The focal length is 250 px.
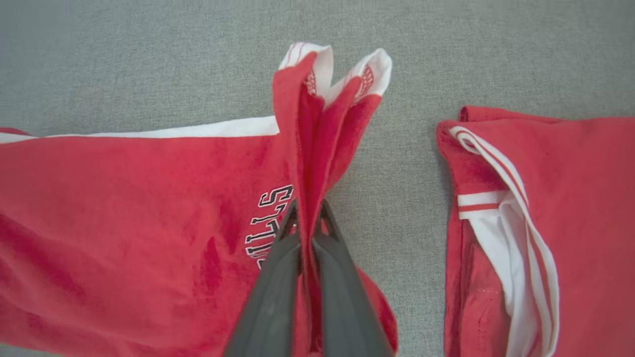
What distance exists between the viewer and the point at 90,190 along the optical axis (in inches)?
6.23

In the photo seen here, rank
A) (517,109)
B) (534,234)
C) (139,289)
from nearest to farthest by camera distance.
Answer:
(534,234), (139,289), (517,109)

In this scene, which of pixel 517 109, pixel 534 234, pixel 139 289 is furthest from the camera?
pixel 517 109

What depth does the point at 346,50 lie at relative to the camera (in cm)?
18.1

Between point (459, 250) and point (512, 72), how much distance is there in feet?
0.46

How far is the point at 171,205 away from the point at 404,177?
154 mm

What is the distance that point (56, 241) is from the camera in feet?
0.50

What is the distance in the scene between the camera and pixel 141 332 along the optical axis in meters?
0.14

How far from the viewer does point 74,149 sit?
0.16 metres

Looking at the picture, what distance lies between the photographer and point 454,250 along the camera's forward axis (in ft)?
0.52

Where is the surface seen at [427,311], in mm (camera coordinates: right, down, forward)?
(72, 86, 157)

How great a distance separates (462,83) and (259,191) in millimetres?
164

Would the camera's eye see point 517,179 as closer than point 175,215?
Yes

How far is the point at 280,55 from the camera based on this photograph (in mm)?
181

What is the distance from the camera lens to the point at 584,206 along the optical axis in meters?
0.13

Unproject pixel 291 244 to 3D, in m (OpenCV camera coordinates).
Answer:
(-0.008, 0.021, 0.076)

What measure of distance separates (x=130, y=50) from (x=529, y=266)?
12.17 inches

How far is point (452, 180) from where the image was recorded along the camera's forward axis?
166 millimetres

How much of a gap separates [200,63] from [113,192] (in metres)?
0.11

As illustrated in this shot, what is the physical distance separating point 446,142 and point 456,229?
0.06 m

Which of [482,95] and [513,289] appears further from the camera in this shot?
[482,95]

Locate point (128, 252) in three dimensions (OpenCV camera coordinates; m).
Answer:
(-0.119, 0.047, 0.153)
